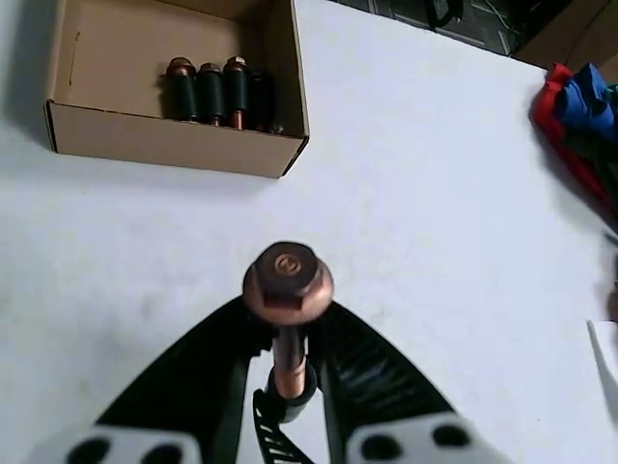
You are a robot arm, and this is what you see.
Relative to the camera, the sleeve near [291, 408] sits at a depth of 153 millimeters.
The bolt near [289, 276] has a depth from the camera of 112 millimeters.
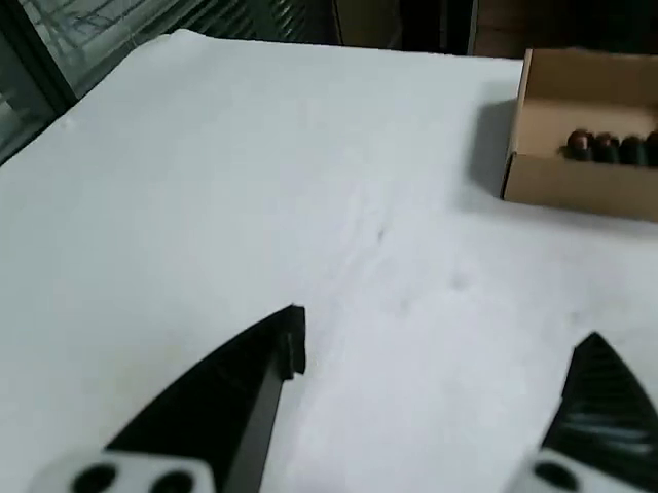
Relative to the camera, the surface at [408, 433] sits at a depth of 266 millimeters.
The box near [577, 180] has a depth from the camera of 343 millimeters.
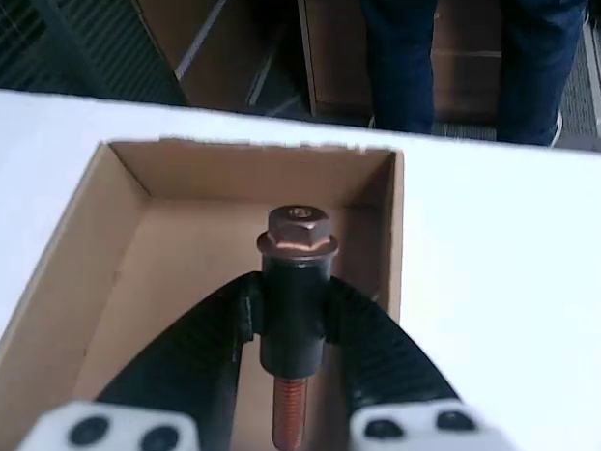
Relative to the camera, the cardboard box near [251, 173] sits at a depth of 238 millimeters.
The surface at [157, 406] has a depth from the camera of 81 millimeters.
